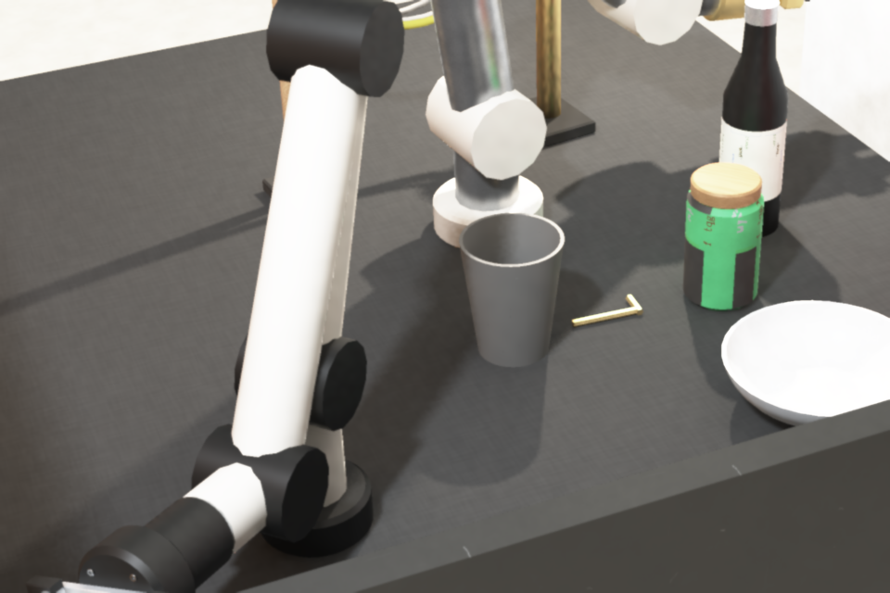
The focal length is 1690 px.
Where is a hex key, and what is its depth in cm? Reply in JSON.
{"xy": [610, 315], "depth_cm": 151.0}
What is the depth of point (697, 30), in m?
2.03
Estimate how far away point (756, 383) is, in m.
1.41
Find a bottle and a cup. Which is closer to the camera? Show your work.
Bottle: pixel (757, 107), depth ~ 154.8 cm
Cup: pixel (512, 290), depth ~ 140.3 cm
Comparison: 140.3 < 154.8
Answer: cup
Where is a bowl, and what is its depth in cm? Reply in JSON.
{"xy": [809, 359], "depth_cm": 144.0}
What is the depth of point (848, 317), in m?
1.44
